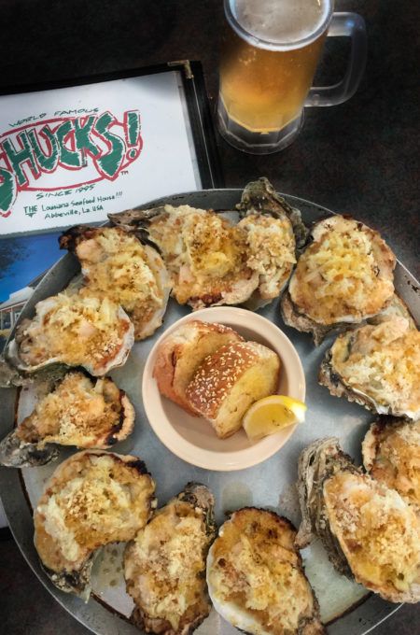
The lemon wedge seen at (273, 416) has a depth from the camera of sixty-two centimetres.
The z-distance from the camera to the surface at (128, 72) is eighty centimetres.
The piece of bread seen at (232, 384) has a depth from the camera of sixty-three centimetres.
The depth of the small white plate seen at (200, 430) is sixty-six centimetres.
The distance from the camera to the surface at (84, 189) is seventy-seven centimetres.
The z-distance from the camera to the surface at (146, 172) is seventy-seven centimetres.
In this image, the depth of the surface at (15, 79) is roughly eighty-one centimetres.
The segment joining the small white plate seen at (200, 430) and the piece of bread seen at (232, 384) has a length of six centimetres.
